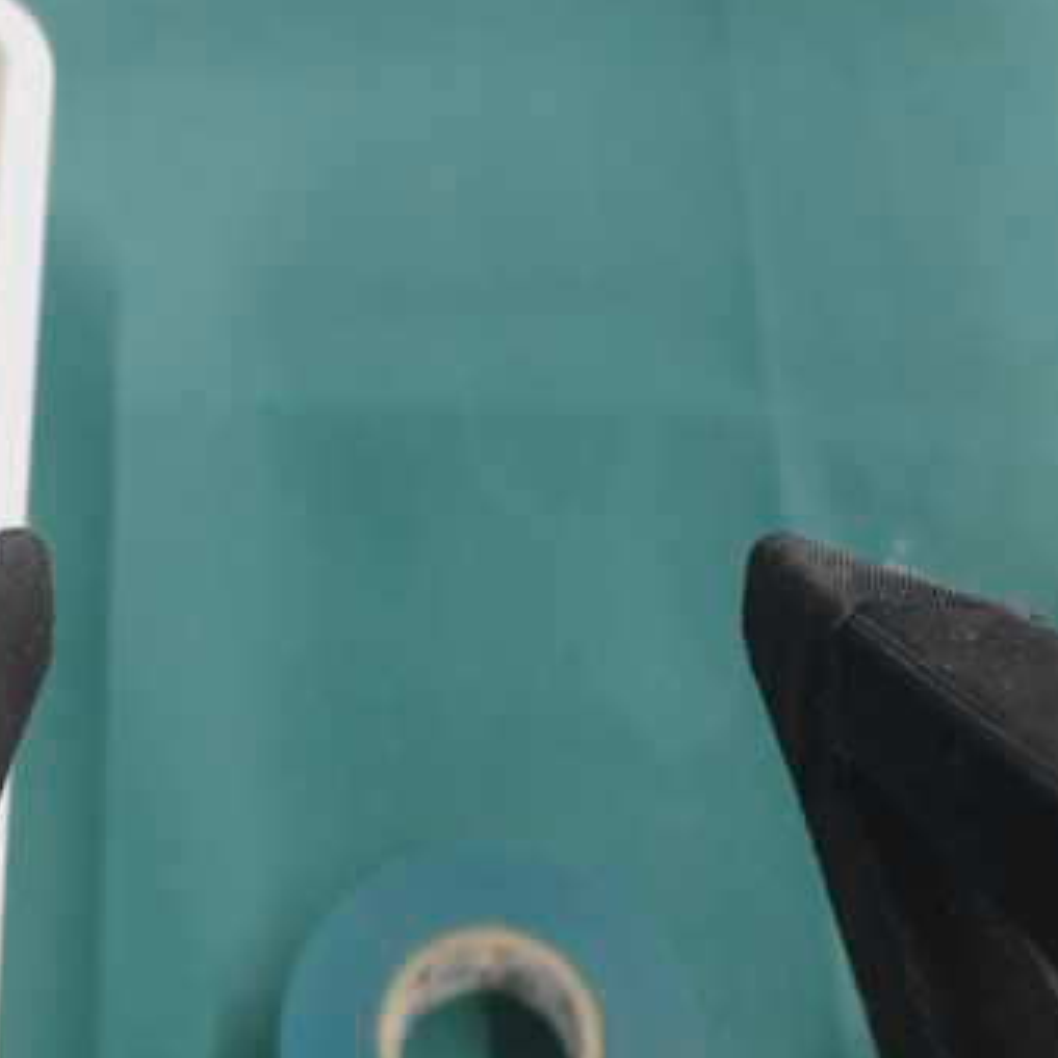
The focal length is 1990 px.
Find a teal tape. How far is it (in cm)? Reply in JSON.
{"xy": [457, 922], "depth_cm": 34.2}
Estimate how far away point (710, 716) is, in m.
0.385
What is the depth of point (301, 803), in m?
0.373
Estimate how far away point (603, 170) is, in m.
0.465
